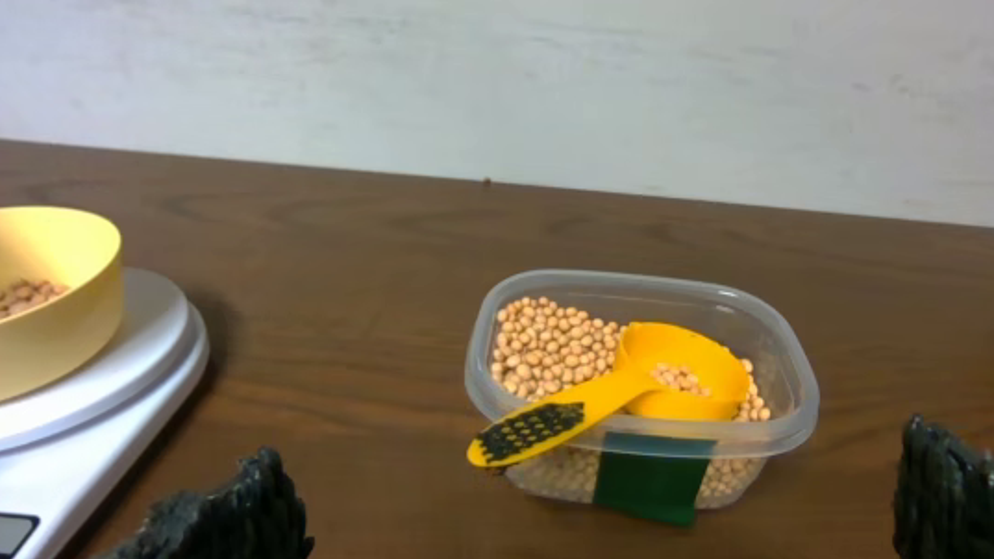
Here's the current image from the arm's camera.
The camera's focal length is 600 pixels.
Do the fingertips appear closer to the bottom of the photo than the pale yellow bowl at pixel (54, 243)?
yes
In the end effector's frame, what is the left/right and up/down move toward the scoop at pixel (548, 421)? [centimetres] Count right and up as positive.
(-1.1, -6.8)
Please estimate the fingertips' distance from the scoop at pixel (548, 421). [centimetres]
13.0
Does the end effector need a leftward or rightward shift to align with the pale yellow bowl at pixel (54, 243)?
left
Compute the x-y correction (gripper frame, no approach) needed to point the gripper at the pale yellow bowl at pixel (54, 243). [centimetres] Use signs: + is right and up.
(-27.6, -3.8)
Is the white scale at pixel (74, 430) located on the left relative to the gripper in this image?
yes
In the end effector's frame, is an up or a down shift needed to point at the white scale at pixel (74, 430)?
down
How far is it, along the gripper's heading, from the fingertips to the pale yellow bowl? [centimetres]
21.9
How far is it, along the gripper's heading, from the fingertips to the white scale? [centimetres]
14.2
